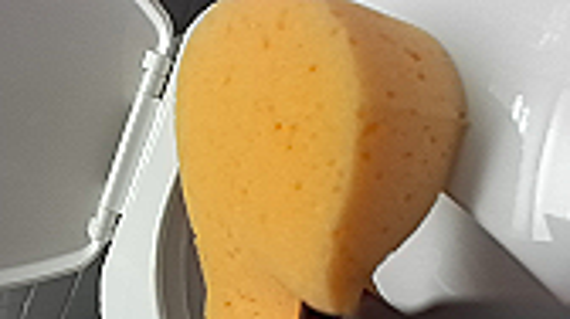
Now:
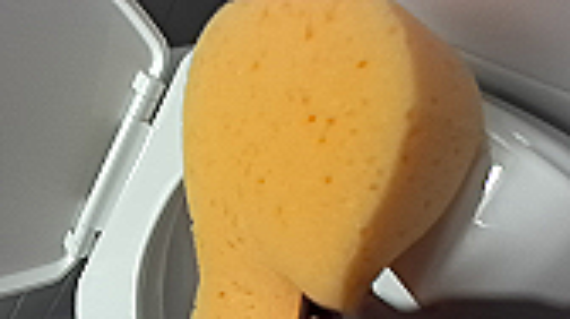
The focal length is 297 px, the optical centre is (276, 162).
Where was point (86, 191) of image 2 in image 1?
[103, 176]
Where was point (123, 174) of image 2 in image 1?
[137, 151]
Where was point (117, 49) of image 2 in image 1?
[123, 28]
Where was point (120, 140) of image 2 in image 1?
[133, 119]
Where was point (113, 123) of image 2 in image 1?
[126, 102]
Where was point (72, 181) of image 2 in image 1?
[91, 164]
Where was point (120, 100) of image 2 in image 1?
[131, 79]
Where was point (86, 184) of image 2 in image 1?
[103, 168]
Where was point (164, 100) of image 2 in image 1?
[172, 74]
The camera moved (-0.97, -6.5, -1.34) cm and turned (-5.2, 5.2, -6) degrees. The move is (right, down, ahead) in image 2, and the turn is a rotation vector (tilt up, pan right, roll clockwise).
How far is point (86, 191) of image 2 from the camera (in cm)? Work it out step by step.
Same point in image 1: (103, 176)
Lens distortion: small
With the camera's turn undone = (103, 176) rotated by (5.2, -5.2, 6) degrees = (65, 128)
Disparity in y = 128 - 191 = -63 px
Pixels from centre = 128 - 162 = -34 px
Depth = (focal length * move down - pixels from centre * move ahead) / disparity = (297 * (-6.5) - (-34) * (-1.34)) / (-63) = (-1930.5 - 45.56) / (-63) = -1976.06 / (-63) = 31.4 cm
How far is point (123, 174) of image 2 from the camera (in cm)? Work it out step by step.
Same point in image 1: (137, 151)
Lens distortion: small
With the camera's turn undone = (137, 151) rotated by (5.2, -5.2, 6) degrees = (105, 106)
Disparity in y = 106 - 174 = -68 px
Pixels from centre = 106 - 162 = -56 px
Depth = (focal length * move down - pixels from centre * move ahead) / disparity = (297 * (-6.5) - (-56) * (-1.34)) / (-68) = (-1930.5 - 75.04) / (-68) = -2005.54 / (-68) = 29.5 cm
